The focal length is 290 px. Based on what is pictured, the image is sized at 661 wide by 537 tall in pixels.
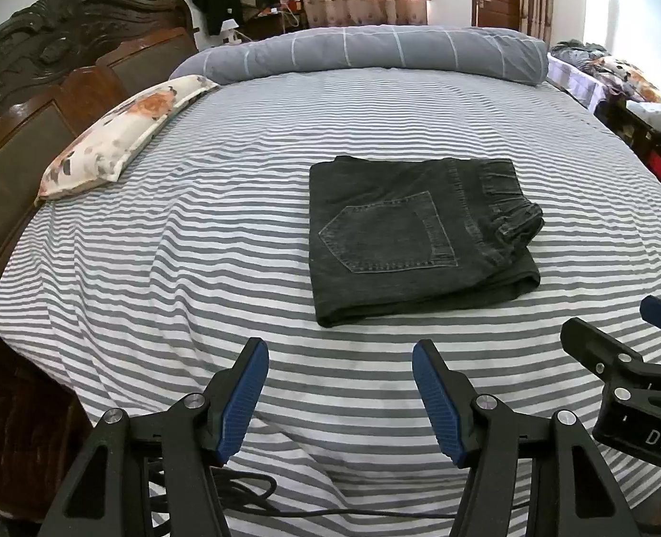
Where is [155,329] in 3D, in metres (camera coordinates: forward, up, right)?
(0.280, -0.067, -0.195)

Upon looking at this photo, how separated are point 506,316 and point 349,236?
187 millimetres

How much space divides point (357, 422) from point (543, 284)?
245mm

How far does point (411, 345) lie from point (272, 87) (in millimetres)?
856

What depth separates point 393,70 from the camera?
814mm

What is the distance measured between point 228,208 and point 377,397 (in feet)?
1.012

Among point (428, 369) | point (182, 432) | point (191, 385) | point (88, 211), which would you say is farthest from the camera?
point (88, 211)

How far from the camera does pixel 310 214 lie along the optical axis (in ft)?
1.139

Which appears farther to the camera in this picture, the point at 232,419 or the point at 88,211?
the point at 88,211

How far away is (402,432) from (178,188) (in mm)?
476

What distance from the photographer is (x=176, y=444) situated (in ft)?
0.193

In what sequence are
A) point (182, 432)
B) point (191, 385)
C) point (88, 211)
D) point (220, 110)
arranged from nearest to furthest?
point (182, 432)
point (191, 385)
point (88, 211)
point (220, 110)

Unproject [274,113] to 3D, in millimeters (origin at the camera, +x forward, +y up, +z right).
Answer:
(606, 359, -131)

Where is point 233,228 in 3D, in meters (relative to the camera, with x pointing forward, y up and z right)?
(0.358, 0.050, -0.124)

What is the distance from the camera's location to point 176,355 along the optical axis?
0.842 feet

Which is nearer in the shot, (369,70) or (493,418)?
(493,418)

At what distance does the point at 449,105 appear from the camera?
58.5 cm

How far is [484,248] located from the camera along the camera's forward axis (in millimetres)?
294

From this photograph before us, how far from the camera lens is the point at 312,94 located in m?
0.675

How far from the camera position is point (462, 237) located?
12.03 inches

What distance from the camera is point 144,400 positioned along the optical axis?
0.234 meters

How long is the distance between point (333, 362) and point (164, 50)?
1665mm

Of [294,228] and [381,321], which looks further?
[294,228]
